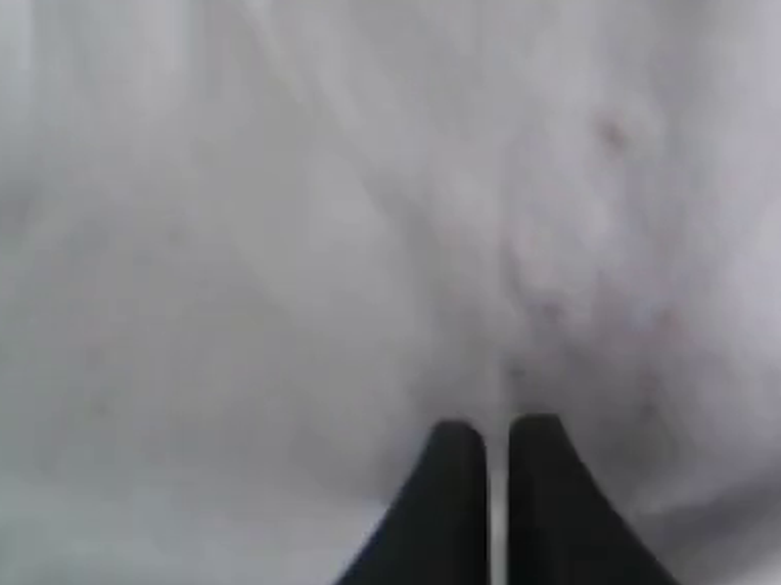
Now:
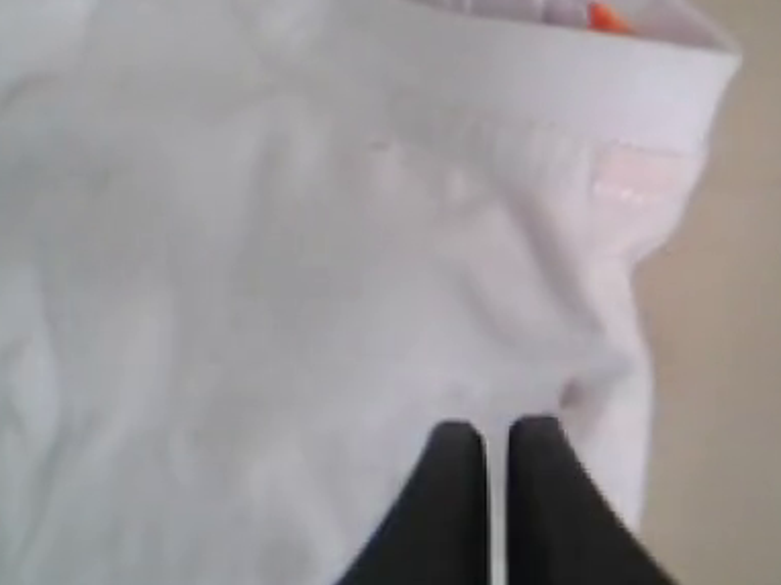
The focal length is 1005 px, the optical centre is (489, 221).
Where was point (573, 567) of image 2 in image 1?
on the gripper
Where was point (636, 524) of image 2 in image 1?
out of view
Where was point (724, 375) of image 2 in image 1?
out of view
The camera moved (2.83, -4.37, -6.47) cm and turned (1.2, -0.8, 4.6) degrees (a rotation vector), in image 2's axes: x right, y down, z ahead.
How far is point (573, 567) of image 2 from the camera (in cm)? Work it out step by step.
Match in image 1: it moves with the camera, so can't triangulate
Depth by eye ≈ 8.3 cm
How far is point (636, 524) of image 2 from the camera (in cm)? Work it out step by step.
Match in image 1: out of view, so can't triangulate
Depth by eye ≈ 19.1 cm
